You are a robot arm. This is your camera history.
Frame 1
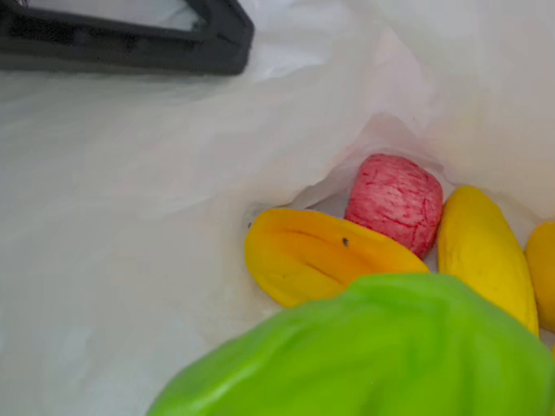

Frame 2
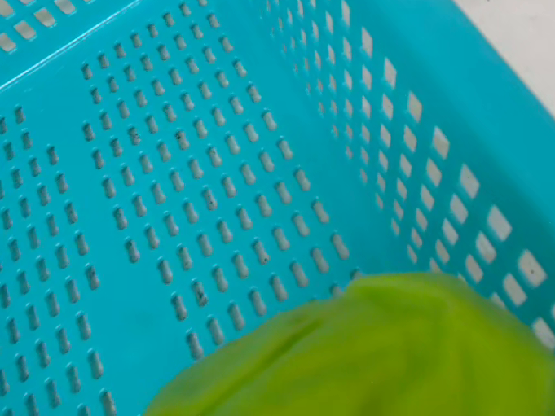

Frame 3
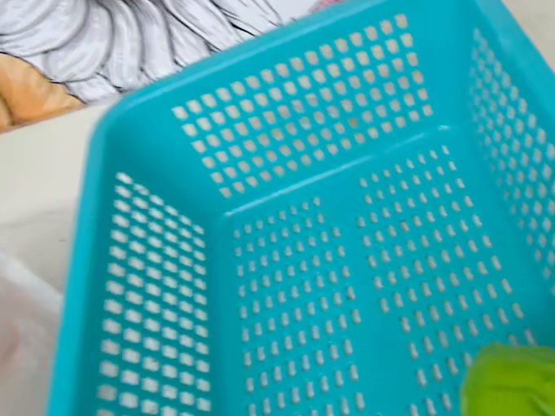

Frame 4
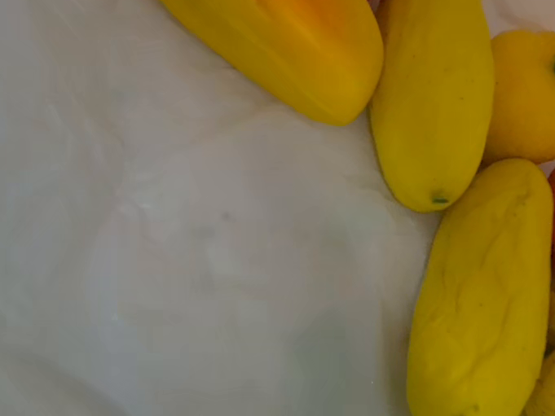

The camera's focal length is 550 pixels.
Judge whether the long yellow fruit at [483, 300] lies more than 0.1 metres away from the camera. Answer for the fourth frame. yes
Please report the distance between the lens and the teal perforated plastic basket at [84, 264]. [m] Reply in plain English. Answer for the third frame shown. Along the camera's viewing axis, the teal perforated plastic basket at [84, 264] is 0.30 metres out.
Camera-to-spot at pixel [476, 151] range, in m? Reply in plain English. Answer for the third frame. The z-distance from the camera to the spot at pixel [476, 151] is 0.36 metres.
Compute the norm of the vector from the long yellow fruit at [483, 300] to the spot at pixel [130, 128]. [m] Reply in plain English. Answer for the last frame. distance from the long yellow fruit at [483, 300] to the spot at pixel [130, 128] is roughly 0.14 metres
